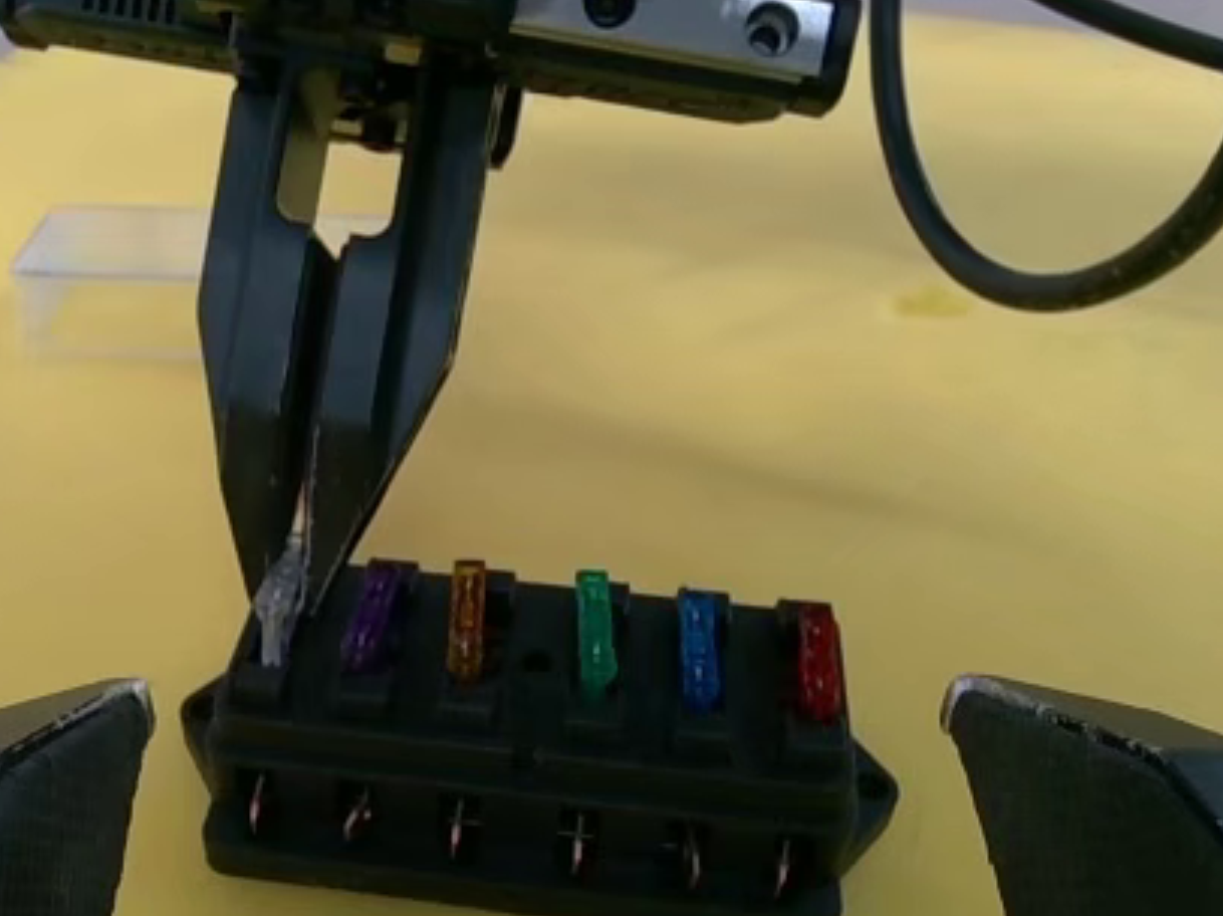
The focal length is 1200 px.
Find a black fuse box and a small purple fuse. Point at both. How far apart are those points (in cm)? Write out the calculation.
Black fuse box: pixel (507, 790), depth ≈ 16.2 cm
Small purple fuse: pixel (365, 640), depth ≈ 16.9 cm
Offset across the image ≈ 2.8 cm
Depth offset = 16.9 − 16.2 = 0.7 cm
Total distance = √(offset across the image² + depth offset²) = √(2.8² + 0.7²) = 2.9 cm
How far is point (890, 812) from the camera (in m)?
0.176
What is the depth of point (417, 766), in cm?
16.3
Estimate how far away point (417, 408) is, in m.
0.156
